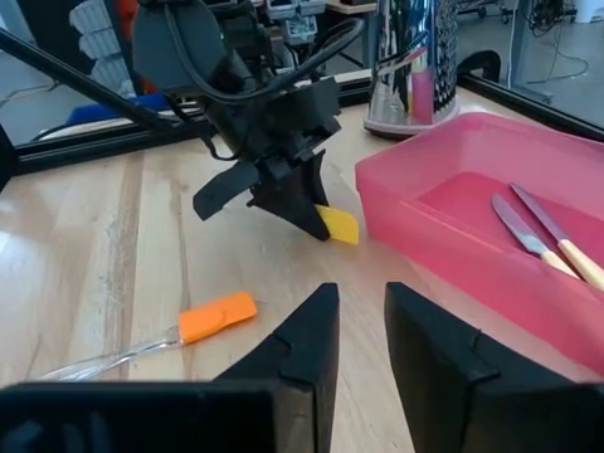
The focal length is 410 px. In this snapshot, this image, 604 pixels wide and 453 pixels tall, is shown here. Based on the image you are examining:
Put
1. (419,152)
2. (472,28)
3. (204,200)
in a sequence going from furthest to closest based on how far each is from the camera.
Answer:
(472,28)
(419,152)
(204,200)

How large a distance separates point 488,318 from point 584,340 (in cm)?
6.3

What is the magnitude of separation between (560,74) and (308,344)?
12.304ft

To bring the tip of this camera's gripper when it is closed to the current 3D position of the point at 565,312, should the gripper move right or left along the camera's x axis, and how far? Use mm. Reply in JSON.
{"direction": "right", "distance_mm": 147}

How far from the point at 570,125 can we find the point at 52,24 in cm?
320.7

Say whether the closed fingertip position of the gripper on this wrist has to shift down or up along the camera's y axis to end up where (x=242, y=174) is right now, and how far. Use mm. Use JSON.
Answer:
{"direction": "up", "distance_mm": 61}

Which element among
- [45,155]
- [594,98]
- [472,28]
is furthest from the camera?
[472,28]

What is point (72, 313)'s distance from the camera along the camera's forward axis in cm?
34.7

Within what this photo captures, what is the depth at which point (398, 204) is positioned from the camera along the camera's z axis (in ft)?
1.080

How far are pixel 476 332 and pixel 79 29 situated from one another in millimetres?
2691

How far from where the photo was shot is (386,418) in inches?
9.50

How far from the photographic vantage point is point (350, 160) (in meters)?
0.514

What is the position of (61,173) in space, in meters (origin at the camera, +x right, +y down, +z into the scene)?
(-0.336, -0.075, 0.579)

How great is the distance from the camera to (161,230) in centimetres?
43.4

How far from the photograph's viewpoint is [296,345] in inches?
2.71

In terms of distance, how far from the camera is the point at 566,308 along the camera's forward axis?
23.9 centimetres

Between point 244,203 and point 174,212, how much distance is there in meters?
0.079

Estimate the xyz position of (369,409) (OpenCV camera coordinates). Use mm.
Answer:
(42, 113, 247)

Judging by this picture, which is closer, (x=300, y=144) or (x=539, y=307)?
(x=539, y=307)

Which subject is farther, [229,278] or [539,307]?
[229,278]

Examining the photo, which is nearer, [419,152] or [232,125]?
[232,125]

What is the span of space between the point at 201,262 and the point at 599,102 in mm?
3113

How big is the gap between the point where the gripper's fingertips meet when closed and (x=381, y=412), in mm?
169

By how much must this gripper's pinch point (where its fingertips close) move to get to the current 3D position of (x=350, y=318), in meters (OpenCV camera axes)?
(0.021, 0.051, 0.199)

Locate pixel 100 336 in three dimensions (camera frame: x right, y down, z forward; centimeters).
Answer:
(-15.7, 8.6, 32.2)

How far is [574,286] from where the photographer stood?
0.227m

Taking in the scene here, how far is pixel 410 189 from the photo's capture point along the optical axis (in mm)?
414
